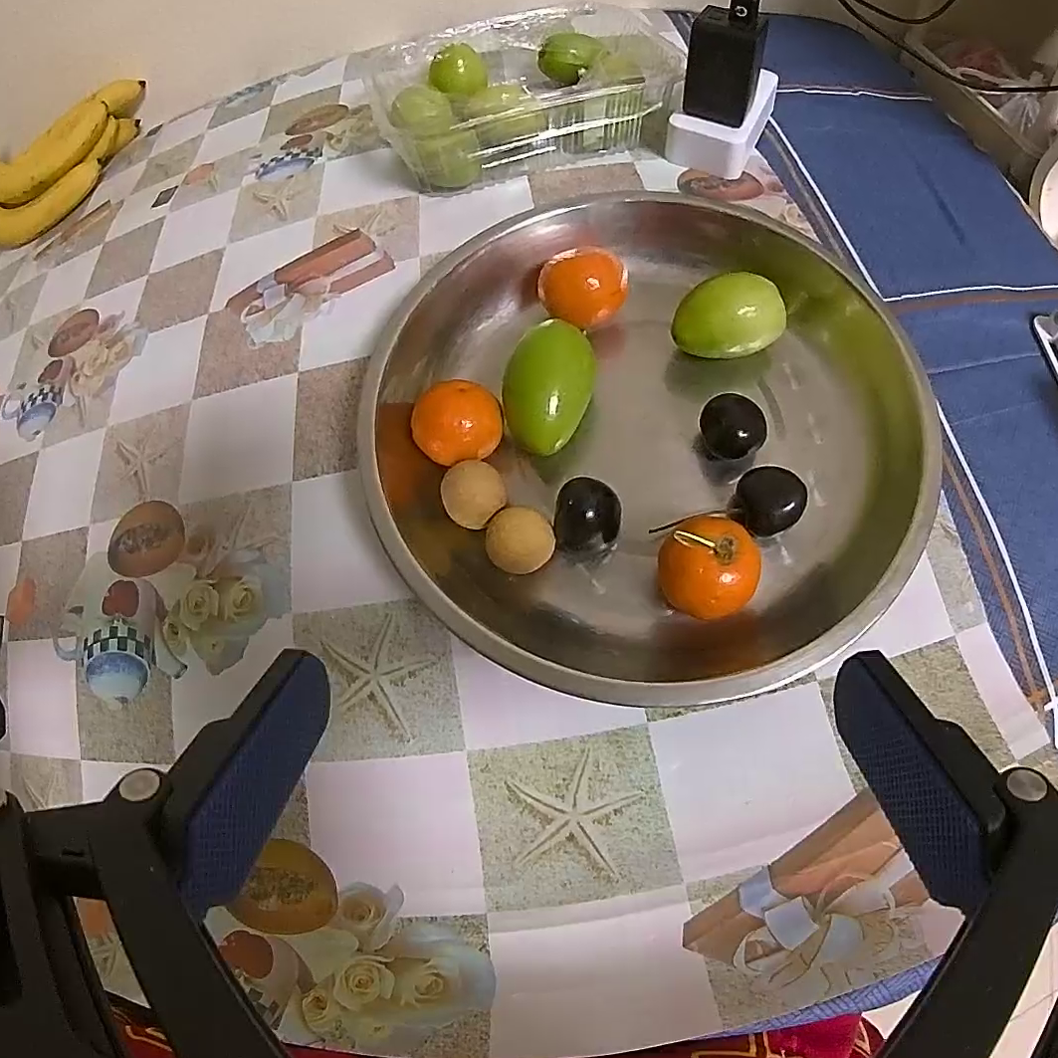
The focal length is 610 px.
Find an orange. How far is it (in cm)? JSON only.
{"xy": [456, 424], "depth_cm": 22.8}
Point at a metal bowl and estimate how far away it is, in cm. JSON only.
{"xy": [842, 393], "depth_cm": 25.5}
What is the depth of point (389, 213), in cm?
32.3
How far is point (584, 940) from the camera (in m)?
0.166
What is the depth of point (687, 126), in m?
0.309
